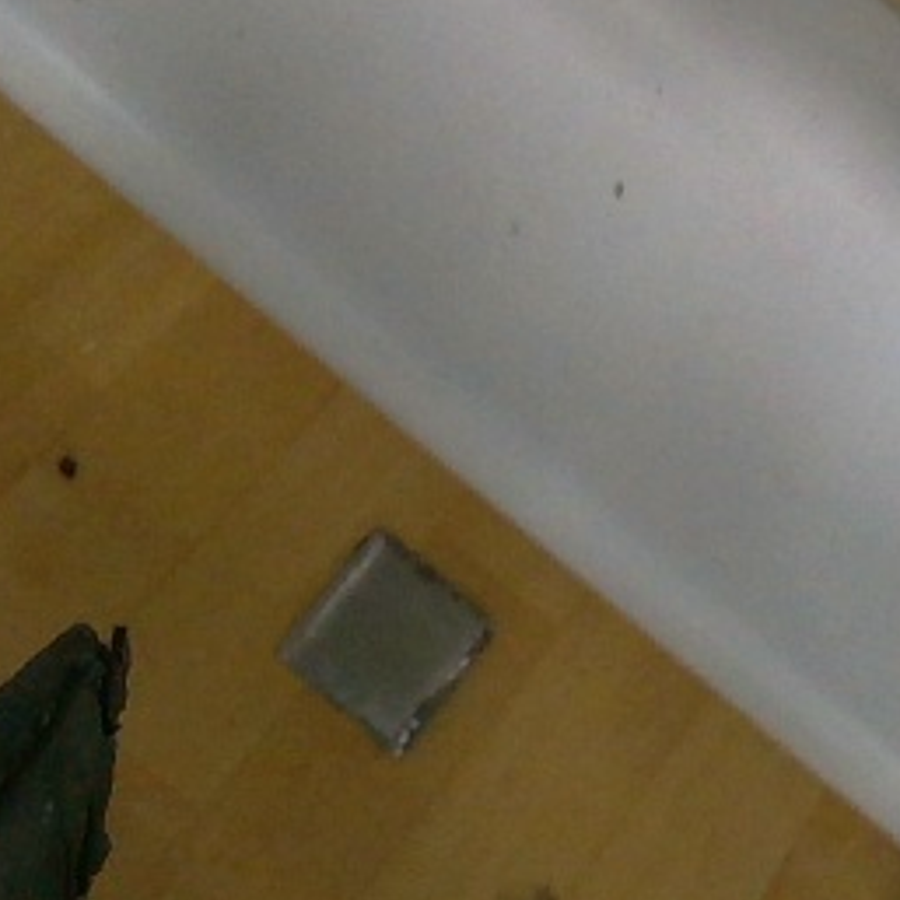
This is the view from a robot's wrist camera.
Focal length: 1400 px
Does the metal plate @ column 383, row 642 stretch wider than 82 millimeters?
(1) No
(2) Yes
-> 2
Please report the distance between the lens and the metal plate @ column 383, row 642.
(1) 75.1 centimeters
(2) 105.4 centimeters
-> 2
